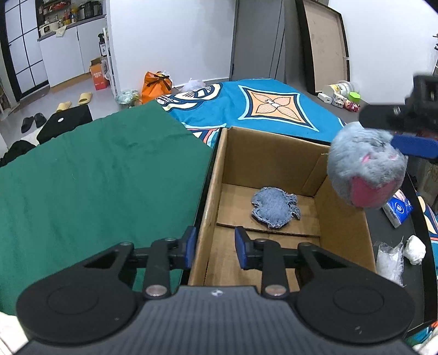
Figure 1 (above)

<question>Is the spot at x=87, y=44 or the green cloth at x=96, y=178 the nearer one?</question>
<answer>Comparing how far the spot at x=87, y=44 and the green cloth at x=96, y=178 are from the camera, the nearer is the green cloth at x=96, y=178.</answer>
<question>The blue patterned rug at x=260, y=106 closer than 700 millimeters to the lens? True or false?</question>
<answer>true</answer>
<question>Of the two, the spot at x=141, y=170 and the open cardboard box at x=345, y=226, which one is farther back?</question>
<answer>Of the spot at x=141, y=170 and the open cardboard box at x=345, y=226, the one farther from the camera is the spot at x=141, y=170.</answer>
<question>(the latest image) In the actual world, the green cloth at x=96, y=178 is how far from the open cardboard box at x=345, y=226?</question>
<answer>The direct distance between the green cloth at x=96, y=178 and the open cardboard box at x=345, y=226 works out to 369 millimeters.</answer>
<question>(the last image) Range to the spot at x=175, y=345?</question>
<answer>The spot at x=175, y=345 lies at roughly 37 millimeters from the camera.</answer>
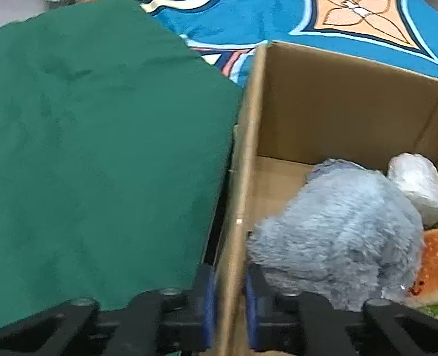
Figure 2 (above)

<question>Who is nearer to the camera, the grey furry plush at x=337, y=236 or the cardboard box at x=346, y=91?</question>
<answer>Between the grey furry plush at x=337, y=236 and the cardboard box at x=346, y=91, the one more in the foreground is the grey furry plush.</answer>
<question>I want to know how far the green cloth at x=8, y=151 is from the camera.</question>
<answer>Relative to the camera, the green cloth at x=8, y=151 sits at a depth of 304 millimeters.</answer>
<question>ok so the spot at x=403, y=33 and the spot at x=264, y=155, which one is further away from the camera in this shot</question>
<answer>Of the two, the spot at x=403, y=33 and the spot at x=264, y=155, the farther is the spot at x=403, y=33.</answer>
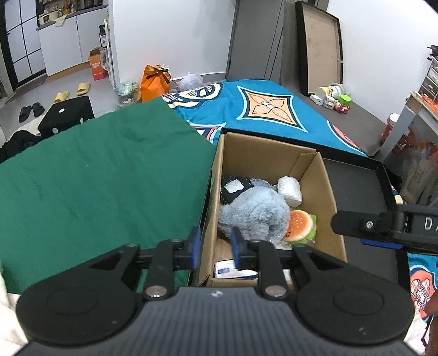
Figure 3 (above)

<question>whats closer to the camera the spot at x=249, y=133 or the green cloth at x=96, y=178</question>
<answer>For the spot at x=249, y=133 versus the green cloth at x=96, y=178, closer to the camera is the green cloth at x=96, y=178.</answer>
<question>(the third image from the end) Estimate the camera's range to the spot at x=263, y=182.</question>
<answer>The estimated depth of the spot at x=263, y=182 from the camera is 272 millimeters.</answer>
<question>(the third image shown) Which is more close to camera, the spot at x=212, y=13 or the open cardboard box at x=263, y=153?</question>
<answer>Comparing the spot at x=212, y=13 with the open cardboard box at x=263, y=153, the nearer to the camera is the open cardboard box at x=263, y=153.</answer>
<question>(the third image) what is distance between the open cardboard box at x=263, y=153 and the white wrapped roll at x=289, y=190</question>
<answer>The open cardboard box at x=263, y=153 and the white wrapped roll at x=289, y=190 sit about 70 millimeters from each other.</answer>
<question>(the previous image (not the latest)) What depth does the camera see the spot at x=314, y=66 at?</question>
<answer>From where the picture was taken, the spot at x=314, y=66 is about 233 millimeters away.</answer>
